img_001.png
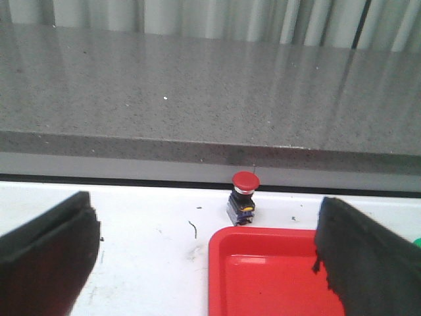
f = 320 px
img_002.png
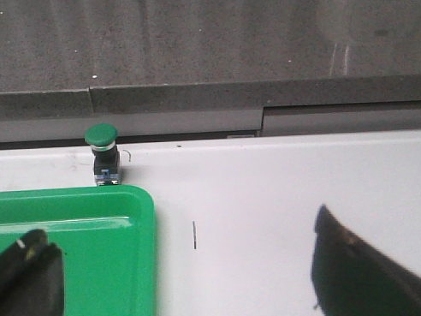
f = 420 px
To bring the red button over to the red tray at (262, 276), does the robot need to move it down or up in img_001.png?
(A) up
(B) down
B
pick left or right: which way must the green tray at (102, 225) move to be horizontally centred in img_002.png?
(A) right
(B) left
A
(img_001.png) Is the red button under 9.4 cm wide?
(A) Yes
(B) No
A
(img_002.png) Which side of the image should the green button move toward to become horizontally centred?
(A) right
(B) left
A
